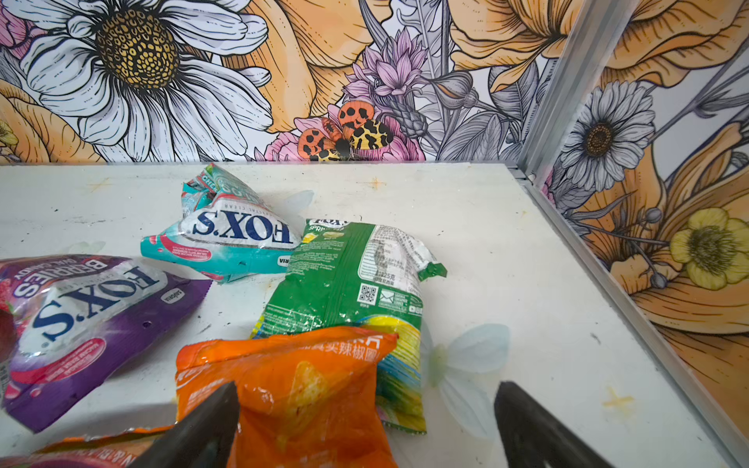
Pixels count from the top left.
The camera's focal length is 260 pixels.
If someone pokes the left side of the purple packet at 92,307 from the camera's perspective, does it slide farther or closer with respect to the orange packet at 305,379?
=> closer
In a camera coordinate system whose z axis points into the scene, would the green packet at 357,265 sit at a higher z than the orange packet at 305,379?
=> yes
Which of the teal packet at 230,239 or the orange packet at 305,379 survives longer if the picture is cropped downward from its top?
=> the orange packet
Would a person facing the camera see the teal packet at 230,239 to the right of the purple packet at 92,307?
=> no
Comparing closeness to the camera, which of these claims is a mistake: the teal packet at 230,239 is nearer or the orange packet at 305,379 is nearer?
=> the teal packet is nearer
A vertical partition drawn in the image halfway between the green packet at 357,265 and the teal packet at 230,239 splits the picture in two. Which part holds the teal packet at 230,239: left or right?
=> left
